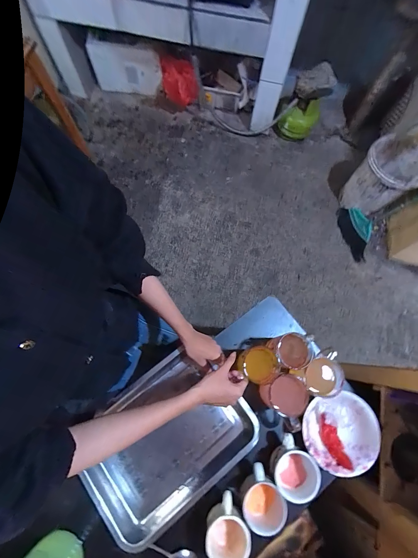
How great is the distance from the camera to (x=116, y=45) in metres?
1.41

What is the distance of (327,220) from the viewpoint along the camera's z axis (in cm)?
152.4

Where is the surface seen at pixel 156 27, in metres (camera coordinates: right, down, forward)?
(-0.252, -1.194, 1.223)

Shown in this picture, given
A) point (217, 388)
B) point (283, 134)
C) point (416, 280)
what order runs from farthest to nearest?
1. point (283, 134)
2. point (416, 280)
3. point (217, 388)

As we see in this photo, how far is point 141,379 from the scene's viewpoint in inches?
22.16

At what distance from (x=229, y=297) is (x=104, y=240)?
1.09 m

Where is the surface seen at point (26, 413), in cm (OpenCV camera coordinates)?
(-18.7, 13.7, 26.4)

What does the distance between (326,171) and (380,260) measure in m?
0.62

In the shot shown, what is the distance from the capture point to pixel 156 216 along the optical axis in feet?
4.90

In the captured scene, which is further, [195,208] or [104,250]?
[195,208]

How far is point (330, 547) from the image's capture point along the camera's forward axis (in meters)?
0.69

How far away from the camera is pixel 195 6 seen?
3.512 feet

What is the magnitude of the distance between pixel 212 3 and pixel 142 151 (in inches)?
30.81

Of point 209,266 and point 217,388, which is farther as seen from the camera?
point 209,266

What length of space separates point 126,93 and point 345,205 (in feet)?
4.93

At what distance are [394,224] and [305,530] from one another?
1.46m

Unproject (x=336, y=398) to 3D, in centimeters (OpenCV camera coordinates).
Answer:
(28.0, 26.2, 56.4)

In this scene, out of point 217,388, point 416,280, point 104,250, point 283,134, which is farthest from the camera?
point 283,134

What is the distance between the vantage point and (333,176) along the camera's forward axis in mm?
1545

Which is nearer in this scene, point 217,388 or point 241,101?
point 217,388

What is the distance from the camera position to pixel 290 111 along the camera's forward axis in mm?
1464

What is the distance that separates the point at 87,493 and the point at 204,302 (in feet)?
3.09

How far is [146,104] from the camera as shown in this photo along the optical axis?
5.358ft
